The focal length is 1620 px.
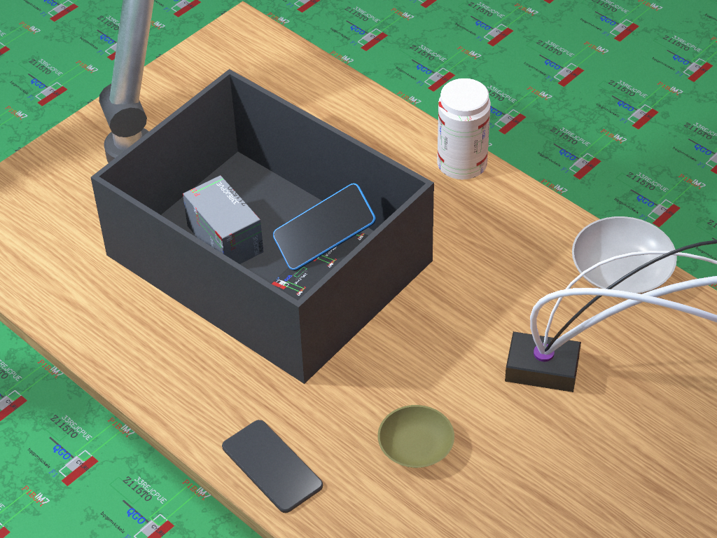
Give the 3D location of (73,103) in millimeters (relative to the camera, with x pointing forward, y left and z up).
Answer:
(3757, 662, 384)

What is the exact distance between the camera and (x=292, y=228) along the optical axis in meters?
2.41

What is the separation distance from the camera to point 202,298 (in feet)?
7.74

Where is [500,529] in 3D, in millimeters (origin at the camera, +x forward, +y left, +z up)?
(2145, -188, -345)

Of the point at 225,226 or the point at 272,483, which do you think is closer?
the point at 272,483

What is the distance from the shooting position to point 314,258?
7.828ft

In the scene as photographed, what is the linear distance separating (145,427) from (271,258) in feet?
1.16

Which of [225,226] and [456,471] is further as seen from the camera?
[225,226]

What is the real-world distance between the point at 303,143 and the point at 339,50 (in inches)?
55.85

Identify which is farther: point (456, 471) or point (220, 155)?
point (220, 155)

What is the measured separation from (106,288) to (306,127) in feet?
1.27

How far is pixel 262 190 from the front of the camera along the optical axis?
256.6cm

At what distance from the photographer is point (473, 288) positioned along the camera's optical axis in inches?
95.47

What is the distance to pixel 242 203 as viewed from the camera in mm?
2445

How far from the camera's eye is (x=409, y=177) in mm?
2352

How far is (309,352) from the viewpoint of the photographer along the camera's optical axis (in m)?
2.28

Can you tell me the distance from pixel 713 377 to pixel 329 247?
0.58 meters

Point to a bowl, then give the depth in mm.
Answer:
(416, 436), 2243 mm
